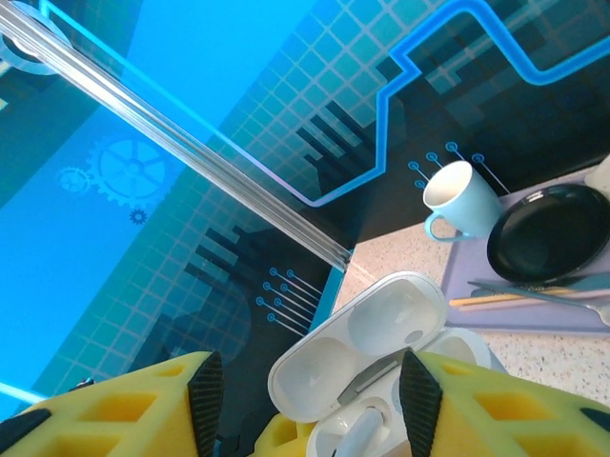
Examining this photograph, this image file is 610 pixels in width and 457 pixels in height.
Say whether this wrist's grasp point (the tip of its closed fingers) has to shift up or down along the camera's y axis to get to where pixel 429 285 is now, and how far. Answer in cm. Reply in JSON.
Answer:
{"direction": "up", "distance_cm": 2.0}

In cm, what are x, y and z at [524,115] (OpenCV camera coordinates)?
(28.3, -15.2, 47.9)

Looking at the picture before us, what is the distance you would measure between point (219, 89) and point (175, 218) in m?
0.266

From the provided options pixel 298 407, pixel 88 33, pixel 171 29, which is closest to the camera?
pixel 298 407

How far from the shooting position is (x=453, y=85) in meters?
0.482

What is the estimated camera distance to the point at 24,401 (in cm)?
54.5

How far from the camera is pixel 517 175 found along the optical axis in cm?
55.8

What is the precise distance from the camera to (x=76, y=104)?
688mm

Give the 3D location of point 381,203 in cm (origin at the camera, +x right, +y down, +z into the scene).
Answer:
(14.6, -5.7, 72.6)

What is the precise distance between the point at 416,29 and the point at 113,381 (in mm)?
491

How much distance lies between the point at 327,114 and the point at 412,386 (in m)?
0.561

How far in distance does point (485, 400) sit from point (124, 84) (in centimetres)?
81.7

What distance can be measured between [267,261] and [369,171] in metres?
0.309

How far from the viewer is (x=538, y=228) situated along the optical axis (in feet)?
1.594

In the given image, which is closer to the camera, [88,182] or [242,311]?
[88,182]

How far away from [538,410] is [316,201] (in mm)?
746

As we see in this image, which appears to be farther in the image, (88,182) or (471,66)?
(88,182)

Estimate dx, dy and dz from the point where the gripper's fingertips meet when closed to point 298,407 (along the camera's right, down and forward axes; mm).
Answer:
(-4, 19, 19)

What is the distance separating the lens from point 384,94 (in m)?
0.530

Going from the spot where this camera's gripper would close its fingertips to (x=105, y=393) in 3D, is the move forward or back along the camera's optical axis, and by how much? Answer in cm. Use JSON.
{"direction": "back", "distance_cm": 2.4}

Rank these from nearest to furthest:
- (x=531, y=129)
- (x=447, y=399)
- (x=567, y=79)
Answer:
(x=447, y=399) < (x=567, y=79) < (x=531, y=129)

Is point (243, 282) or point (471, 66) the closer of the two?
point (471, 66)

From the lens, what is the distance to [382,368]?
0.352 feet

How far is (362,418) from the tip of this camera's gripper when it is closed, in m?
0.027

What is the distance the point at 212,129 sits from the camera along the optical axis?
73.6 centimetres

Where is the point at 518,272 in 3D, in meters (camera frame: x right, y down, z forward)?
(0.271, 0.052, 0.474)

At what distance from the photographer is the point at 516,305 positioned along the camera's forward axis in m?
0.459
